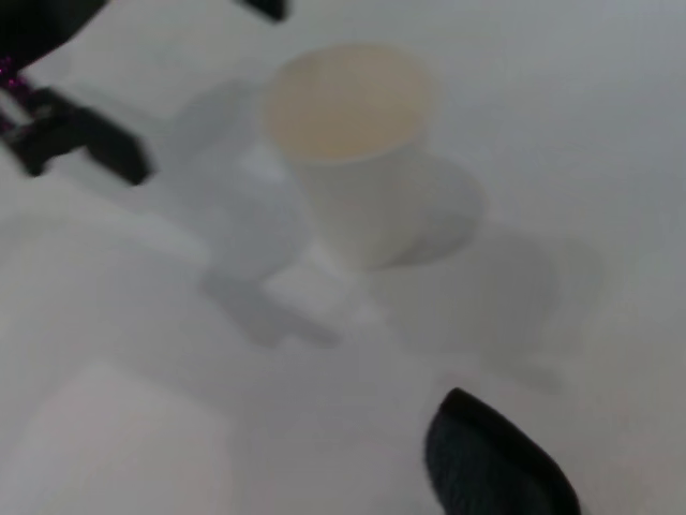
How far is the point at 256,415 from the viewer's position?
277 millimetres

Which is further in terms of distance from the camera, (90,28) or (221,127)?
(90,28)

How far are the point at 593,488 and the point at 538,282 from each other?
9.2cm

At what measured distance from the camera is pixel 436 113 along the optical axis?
37.0 cm

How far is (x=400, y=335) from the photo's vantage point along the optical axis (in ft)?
0.951

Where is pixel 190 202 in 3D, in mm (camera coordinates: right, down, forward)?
(-88, -31, 357)

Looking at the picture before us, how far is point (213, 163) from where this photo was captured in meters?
0.373

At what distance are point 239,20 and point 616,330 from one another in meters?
0.324

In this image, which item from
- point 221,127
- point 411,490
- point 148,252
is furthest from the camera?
point 221,127

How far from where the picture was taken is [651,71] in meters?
0.363

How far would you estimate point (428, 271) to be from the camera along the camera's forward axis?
0.307 meters

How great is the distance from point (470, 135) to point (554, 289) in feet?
0.348

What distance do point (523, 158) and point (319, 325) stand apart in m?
0.140

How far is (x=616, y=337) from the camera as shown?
27.4 cm

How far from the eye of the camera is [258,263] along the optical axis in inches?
12.82

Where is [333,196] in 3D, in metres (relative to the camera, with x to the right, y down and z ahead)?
(-0.007, -0.025, 0.265)

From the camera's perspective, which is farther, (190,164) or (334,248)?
(190,164)

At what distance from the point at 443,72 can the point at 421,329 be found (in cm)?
17.6

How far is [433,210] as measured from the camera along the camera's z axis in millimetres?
329

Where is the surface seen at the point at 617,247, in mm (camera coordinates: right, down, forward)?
(123, -5, 300)

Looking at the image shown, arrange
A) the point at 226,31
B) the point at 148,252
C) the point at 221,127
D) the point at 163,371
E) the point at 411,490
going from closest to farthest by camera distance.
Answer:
the point at 411,490 → the point at 163,371 → the point at 148,252 → the point at 221,127 → the point at 226,31

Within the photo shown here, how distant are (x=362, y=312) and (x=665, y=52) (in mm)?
234

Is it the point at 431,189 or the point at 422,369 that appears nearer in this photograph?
the point at 422,369
